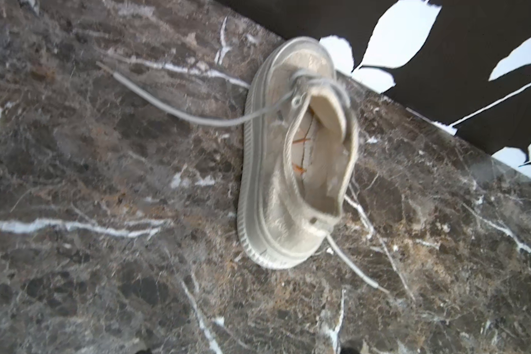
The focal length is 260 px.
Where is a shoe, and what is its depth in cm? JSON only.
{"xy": [292, 132], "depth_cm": 20.3}
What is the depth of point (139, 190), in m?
0.235
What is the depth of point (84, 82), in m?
0.244
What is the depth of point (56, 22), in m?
0.250
